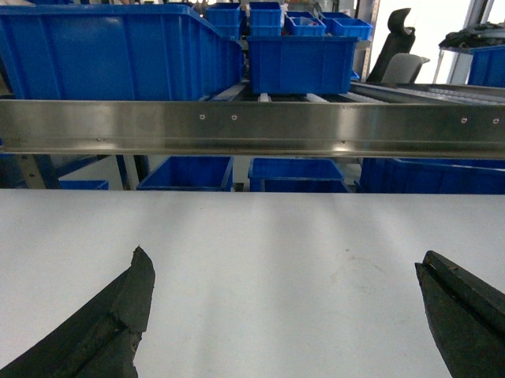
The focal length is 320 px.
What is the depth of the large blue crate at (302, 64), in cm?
96.0
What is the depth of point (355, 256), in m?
0.484
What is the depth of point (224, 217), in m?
0.568
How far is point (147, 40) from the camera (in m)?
0.527
